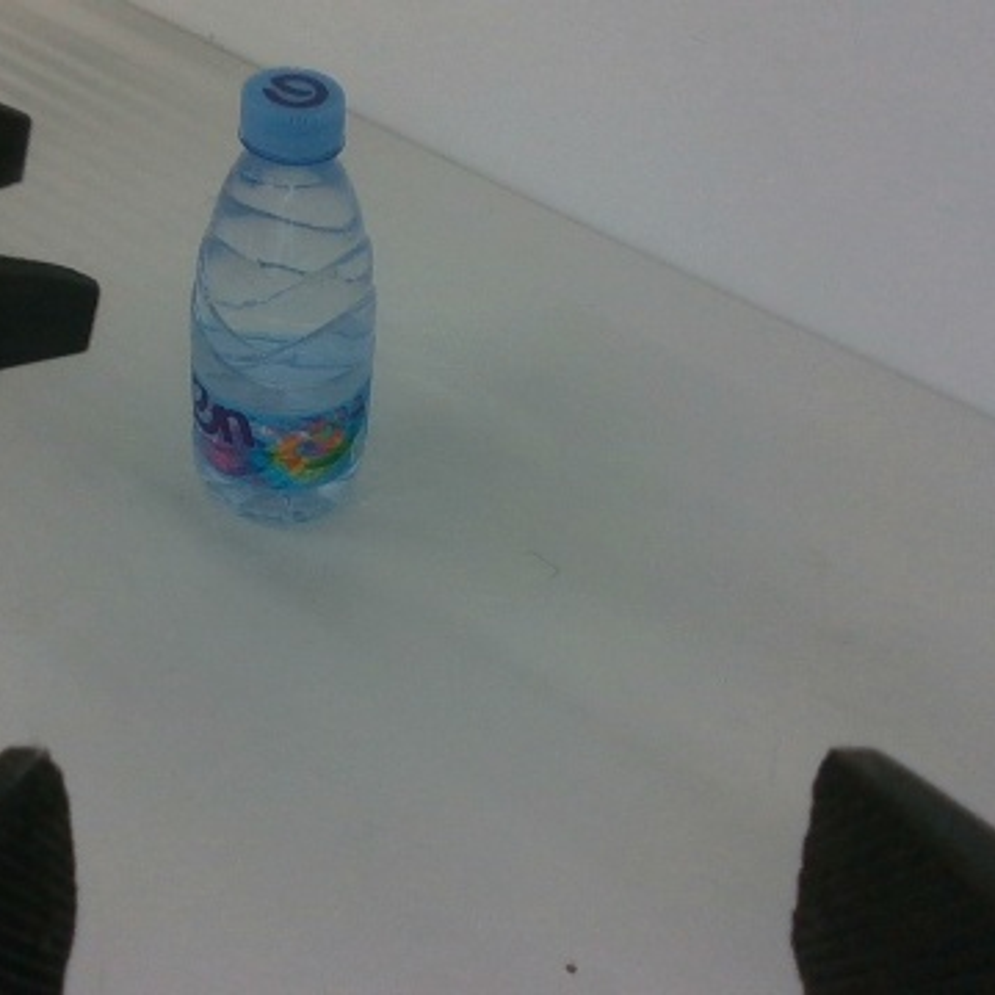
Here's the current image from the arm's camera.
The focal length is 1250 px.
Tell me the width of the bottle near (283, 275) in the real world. about 0.061 m
